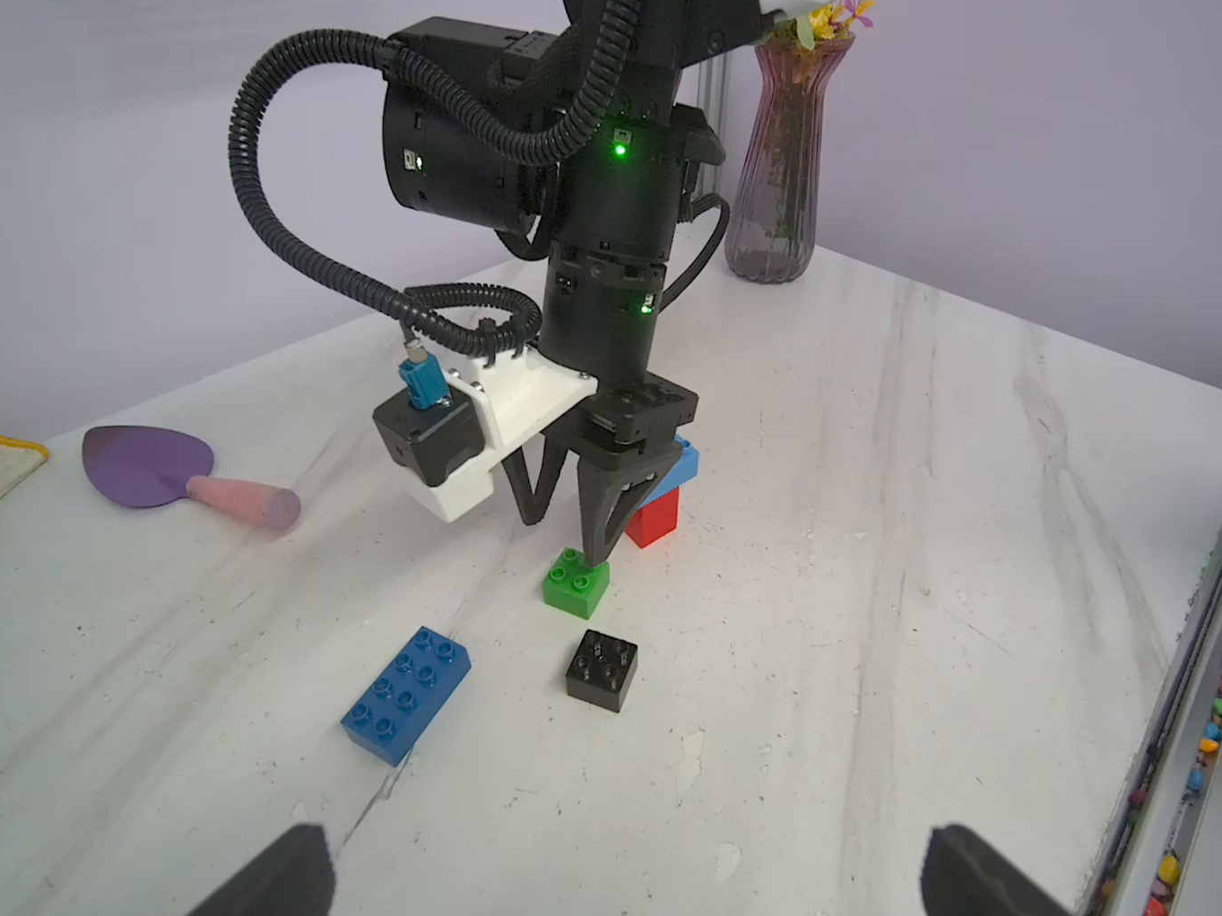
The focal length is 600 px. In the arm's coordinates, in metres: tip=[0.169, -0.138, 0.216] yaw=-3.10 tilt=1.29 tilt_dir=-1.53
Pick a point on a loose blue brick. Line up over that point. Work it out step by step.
Loose blue brick: pixel (408, 695)
Where the gripper would land: below the image
Offset right in the image: about -0.123 m
Offset up in the image: about 0.141 m
Image right, in the arm's axes = (cos(yaw), sin(yaw)) = (cos(-3.10), sin(-3.10)) = (-0.999, -0.042)
Image up, in the arm's axes = (-sin(yaw), cos(yaw)) = (0.042, -0.999)
Move = offset right * image right + offset up * image up = -0.123 * (-0.999, -0.042) + 0.141 * (0.042, -0.999) = (0.129, -0.136) m
Goal = tip + move = (0.169, -0.138) + (0.129, -0.136) = (0.298, -0.274) m
Length of the move = sqrt(0.129^2 + (-0.136)^2) = 0.187 m
Already lined up (within 0.02 m)? 0.187 >= 0.02, so no
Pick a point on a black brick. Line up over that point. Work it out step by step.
Black brick: pixel (603, 669)
Where the gripper would land: below the image
Offset right in the image: about -0.019 m
Offset up in the image: about 0.158 m
Image right, in the arm's axes = (cos(yaw), sin(yaw)) = (cos(-3.10), sin(-3.10)) = (-0.999, -0.042)
Image up, in the arm's axes = (-sin(yaw), cos(yaw)) = (0.042, -0.999)
Move = offset right * image right + offset up * image up = -0.019 * (-0.999, -0.042) + 0.158 * (0.042, -0.999) = (0.026, -0.157) m
Goal = tip + move = (0.169, -0.138) + (0.026, -0.157) = (0.195, -0.295) m
Length of the move = sqrt(0.026^2 + (-0.157)^2) = 0.159 m
Already lined up (within 0.02 m)? 0.159 >= 0.02, so no
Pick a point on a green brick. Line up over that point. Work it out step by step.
Green brick: pixel (577, 583)
Where the gripper would land: below the image
Offset right in the image: about -0.038 m
Offset up in the image: about 0.215 m
Image right, in the arm's axes = (cos(yaw), sin(yaw)) = (cos(-3.10), sin(-3.10)) = (-0.999, -0.042)
Image up, in the arm's axes = (-sin(yaw), cos(yaw)) = (0.042, -0.999)
Move = offset right * image right + offset up * image up = -0.038 * (-0.999, -0.042) + 0.215 * (0.042, -0.999) = (0.047, -0.213) m
Goal = tip + move = (0.169, -0.138) + (0.047, -0.213) = (0.216, -0.351) m
Length of the move = sqrt(0.047^2 + (-0.213)^2) = 0.218 m
Already lined up (within 0.02 m)? 0.218 >= 0.02, so no
